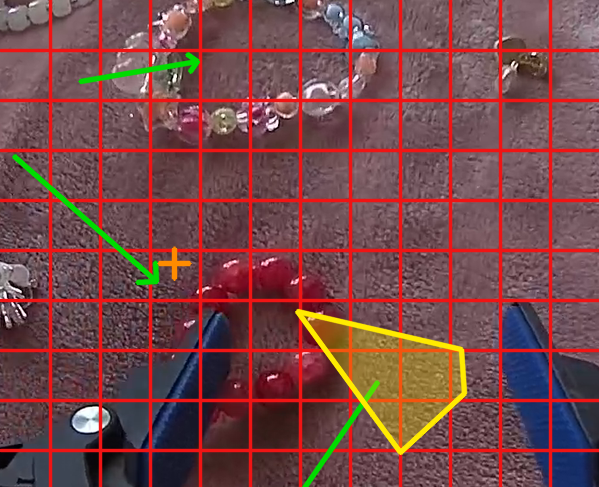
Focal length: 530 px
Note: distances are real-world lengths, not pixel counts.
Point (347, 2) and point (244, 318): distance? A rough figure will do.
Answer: Around 0.12m.
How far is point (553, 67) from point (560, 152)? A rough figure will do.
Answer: Around 0.04m.
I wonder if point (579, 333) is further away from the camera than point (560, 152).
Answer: No.
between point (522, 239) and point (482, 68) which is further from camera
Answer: Point (482, 68).
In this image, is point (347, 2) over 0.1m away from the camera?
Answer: Yes.
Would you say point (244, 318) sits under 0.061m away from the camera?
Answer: No.
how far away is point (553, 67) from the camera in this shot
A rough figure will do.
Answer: Around 0.16m.
